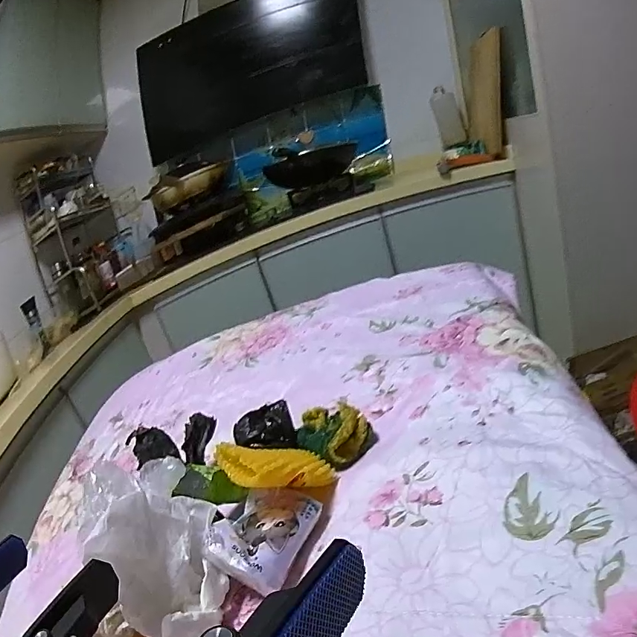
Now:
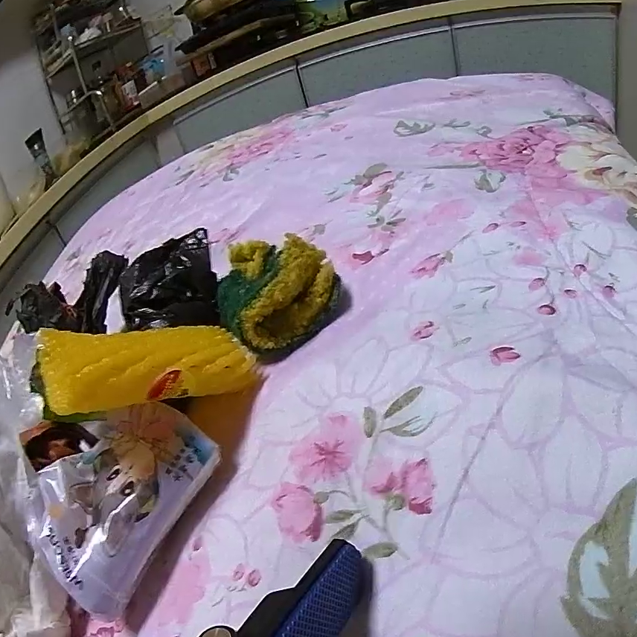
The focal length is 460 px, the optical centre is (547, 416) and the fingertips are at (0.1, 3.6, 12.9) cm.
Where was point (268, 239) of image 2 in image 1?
[322, 406]
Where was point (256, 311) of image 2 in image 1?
[335, 443]
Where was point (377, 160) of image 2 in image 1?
[367, 352]
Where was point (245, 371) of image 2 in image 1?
[331, 475]
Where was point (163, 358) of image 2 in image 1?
[297, 465]
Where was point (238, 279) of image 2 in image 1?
[311, 429]
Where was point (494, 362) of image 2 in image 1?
[459, 446]
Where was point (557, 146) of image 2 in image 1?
[476, 329]
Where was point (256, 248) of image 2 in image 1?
[319, 411]
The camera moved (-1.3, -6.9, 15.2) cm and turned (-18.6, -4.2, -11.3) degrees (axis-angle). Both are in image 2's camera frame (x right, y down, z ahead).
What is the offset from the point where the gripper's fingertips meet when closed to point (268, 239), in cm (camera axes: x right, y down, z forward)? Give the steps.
Same point in image 1: (322, 406)
Lens distortion: too large to triangulate
Depth by eye: about 21.1 cm
Right of the camera: about -15.9 cm
Down from the camera: about -10.1 cm
Offset = (right, down, depth) - fingertips = (-15.9, -10.1, 21.1) - (0.1, 3.6, 12.9) = (-16.0, -13.7, 8.2) cm
Between the fingers? no
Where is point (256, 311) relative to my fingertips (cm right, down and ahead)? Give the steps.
Same point in image 1: (335, 443)
Lens distortion: too large to triangulate
Depth by eye: about 13.7 cm
Right of the camera: about -10.4 cm
Down from the camera: about -3.8 cm
Offset = (right, down, depth) - fingertips = (-10.4, -3.8, 13.7) - (0.1, 3.6, 12.9) = (-10.5, -7.4, 0.8) cm
Between the fingers? no
